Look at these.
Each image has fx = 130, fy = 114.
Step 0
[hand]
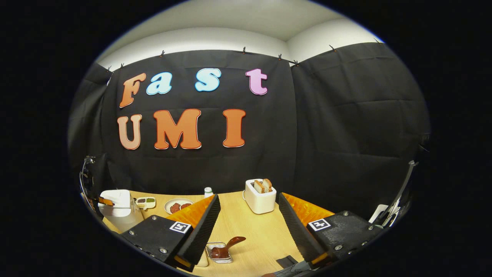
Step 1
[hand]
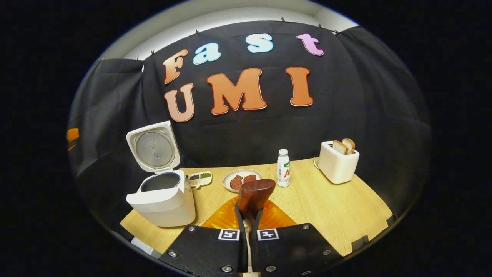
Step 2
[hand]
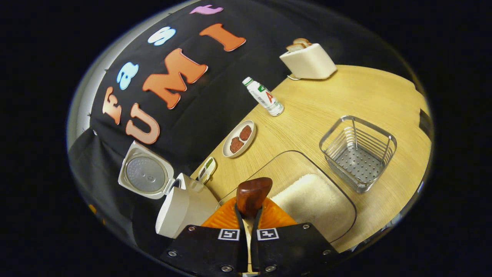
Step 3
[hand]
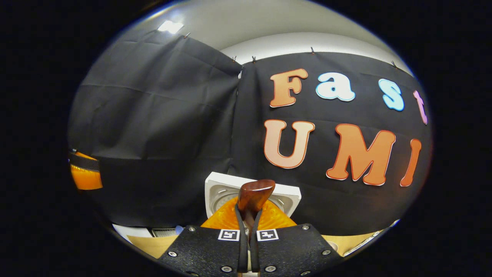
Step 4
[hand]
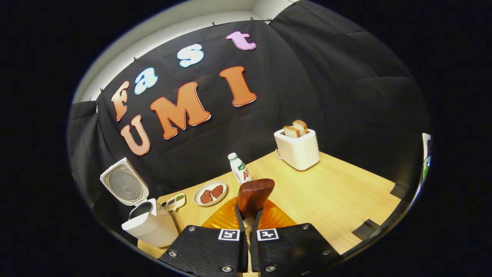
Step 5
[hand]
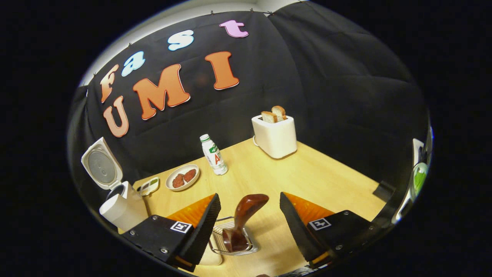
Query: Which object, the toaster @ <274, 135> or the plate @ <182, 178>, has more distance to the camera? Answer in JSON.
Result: {"value": "plate"}
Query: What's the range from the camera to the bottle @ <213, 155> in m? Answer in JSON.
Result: {"value_m": 0.453}
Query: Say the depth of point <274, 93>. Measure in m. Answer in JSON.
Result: {"value_m": 0.754}
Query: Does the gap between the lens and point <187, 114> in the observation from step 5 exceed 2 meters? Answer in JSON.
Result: {"value": false}
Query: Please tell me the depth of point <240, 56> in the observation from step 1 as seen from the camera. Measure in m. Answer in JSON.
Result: {"value_m": 0.628}
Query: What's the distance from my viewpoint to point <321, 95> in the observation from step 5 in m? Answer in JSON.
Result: {"value_m": 0.632}
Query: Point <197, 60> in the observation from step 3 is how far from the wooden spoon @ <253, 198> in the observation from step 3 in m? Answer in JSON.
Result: {"value_m": 0.933}
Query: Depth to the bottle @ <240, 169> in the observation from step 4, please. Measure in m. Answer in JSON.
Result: {"value_m": 0.476}
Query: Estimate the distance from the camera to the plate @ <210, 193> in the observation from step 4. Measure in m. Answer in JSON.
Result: {"value_m": 0.554}
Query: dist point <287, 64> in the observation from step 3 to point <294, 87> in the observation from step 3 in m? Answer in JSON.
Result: {"value_m": 0.250}
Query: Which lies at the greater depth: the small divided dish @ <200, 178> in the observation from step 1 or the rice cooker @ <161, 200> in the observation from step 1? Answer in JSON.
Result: {"value": "small divided dish"}
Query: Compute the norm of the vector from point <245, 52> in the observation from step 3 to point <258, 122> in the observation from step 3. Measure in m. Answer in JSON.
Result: {"value_m": 0.898}
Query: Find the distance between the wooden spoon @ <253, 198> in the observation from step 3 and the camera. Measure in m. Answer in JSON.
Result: {"value_m": 0.097}
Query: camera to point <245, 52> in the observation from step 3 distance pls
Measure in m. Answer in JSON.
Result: {"value_m": 0.951}
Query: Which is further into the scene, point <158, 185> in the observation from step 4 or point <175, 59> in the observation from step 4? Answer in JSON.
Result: {"value": "point <158, 185> in the observation from step 4"}
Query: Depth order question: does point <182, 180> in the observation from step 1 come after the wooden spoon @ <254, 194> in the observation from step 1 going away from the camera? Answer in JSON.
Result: {"value": true}
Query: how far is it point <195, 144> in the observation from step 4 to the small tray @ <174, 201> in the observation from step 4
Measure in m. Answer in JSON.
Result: {"value_m": 0.441}
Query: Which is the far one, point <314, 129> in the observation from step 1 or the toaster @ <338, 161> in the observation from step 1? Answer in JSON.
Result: {"value": "point <314, 129> in the observation from step 1"}
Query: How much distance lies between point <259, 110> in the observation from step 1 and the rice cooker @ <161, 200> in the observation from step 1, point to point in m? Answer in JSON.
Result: {"value_m": 0.705}
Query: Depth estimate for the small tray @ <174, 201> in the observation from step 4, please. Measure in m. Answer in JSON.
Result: {"value_m": 0.557}
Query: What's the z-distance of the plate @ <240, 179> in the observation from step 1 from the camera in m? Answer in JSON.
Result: {"value_m": 0.611}
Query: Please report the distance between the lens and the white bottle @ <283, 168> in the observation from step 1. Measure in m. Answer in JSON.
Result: {"value_m": 0.484}
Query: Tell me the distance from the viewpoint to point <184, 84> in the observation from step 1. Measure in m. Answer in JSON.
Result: {"value_m": 0.728}
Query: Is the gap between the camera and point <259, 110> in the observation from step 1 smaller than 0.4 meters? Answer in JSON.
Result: {"value": false}
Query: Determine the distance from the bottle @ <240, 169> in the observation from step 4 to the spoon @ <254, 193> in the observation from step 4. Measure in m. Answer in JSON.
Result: {"value_m": 0.398}
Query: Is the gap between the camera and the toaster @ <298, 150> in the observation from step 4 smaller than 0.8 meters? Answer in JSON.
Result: {"value": true}
